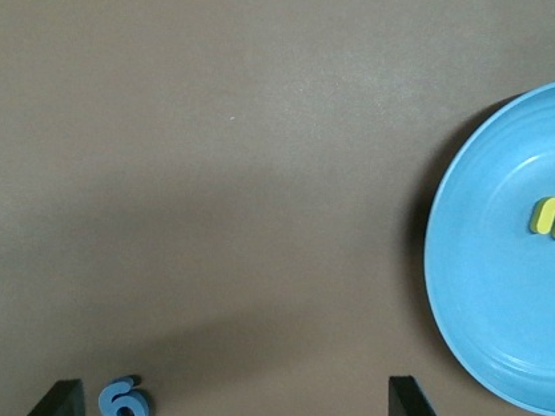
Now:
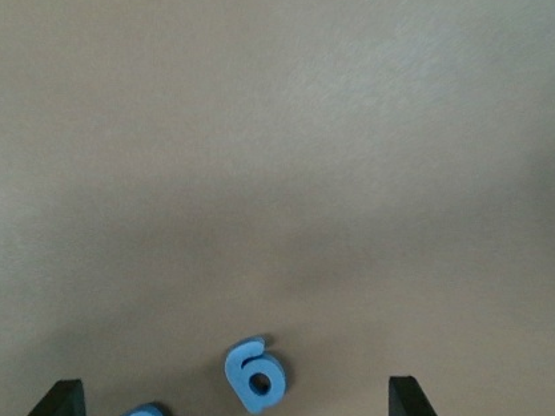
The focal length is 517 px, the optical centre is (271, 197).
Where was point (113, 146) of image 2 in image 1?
[22, 221]
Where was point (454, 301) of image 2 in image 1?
[285, 359]
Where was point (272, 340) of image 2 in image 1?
[139, 381]
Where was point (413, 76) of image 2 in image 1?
[262, 183]
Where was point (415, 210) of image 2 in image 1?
[258, 287]
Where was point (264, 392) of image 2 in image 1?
out of view
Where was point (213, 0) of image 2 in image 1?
[108, 114]
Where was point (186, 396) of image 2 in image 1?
out of view
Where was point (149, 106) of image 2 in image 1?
[53, 192]
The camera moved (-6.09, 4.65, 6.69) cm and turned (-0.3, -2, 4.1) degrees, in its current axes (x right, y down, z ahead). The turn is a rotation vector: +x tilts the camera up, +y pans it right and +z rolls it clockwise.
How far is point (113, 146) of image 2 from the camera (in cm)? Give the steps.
Same point in image 1: (22, 221)
Lens distortion: small
Corrected for the turn = (22, 221) rotated by (0.3, 2, -4.1) degrees = (46, 235)
Shift in y = 235 - 146 = 89 px
Pixels from centre = 235 - 197 = 38 px
Depth = (focal length * move down - pixels from centre * move ahead) / shift = (517 * 4.65 - 38 * 6.69) / 89 = (2404.05 - 254.22) / 89 = 2149.83 / 89 = 24.2 cm
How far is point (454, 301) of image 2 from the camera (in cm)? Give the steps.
Same point in image 1: (285, 359)
Lens distortion: small
Corrected for the turn = (285, 359) rotated by (0.3, 2, -4.1) degrees = (314, 354)
Shift in x = 314 - 454 = -140 px
Pixels from centre = 314 - 271 = 43 px
Depth = (focal length * move right - pixels from centre * move ahead) / shift = (517 * (-6.09) - 43 * 6.69) / (-140) = (-3148.53 - 287.67) / (-140) = -3436.2 / (-140) = 24.5 cm
